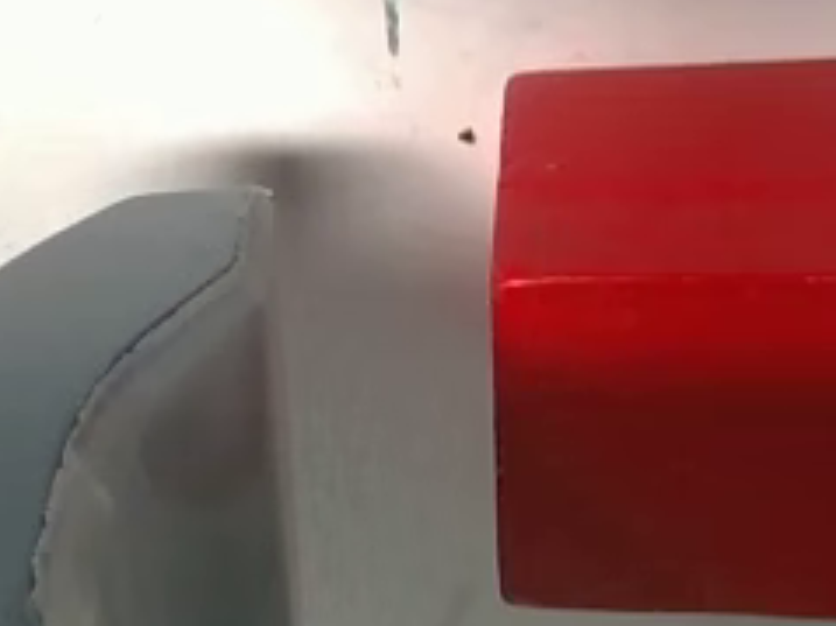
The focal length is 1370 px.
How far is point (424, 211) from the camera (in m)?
0.156
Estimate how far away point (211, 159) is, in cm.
15.8
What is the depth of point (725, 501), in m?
0.117
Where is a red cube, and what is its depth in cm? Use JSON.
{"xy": [746, 278], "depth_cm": 10.7}
